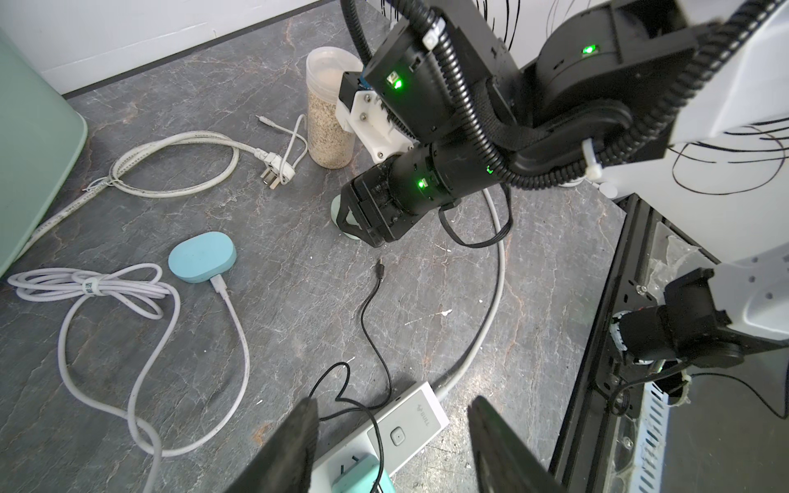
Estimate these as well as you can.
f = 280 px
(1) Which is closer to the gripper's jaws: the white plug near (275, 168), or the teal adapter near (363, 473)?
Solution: the teal adapter
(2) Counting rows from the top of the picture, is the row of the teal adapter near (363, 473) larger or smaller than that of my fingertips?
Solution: larger
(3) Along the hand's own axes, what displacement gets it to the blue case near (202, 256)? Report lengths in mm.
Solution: left by 196 mm, then down by 47 mm, then forward by 188 mm
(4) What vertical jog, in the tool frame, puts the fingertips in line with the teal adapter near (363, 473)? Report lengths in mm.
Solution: down by 176 mm
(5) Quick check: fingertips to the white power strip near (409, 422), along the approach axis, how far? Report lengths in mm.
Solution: around 105 mm
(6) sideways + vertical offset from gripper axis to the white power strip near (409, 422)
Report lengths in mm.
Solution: right by 16 mm, then down by 173 mm
